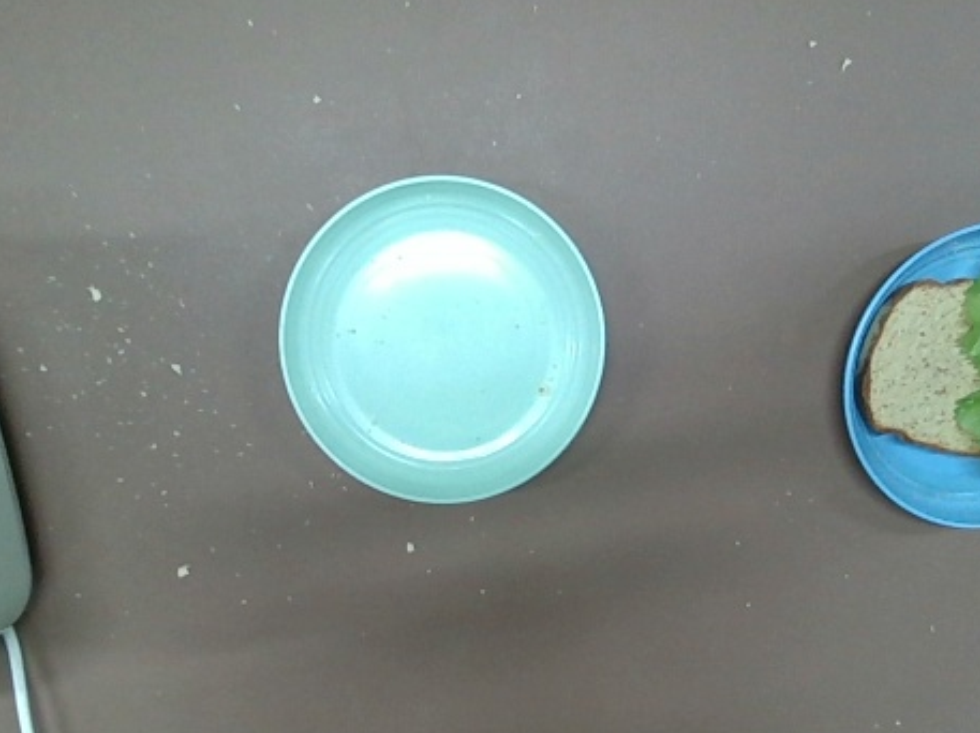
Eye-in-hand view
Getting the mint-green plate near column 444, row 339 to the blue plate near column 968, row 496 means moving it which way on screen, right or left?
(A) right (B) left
A
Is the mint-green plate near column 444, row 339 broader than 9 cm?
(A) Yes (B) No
A
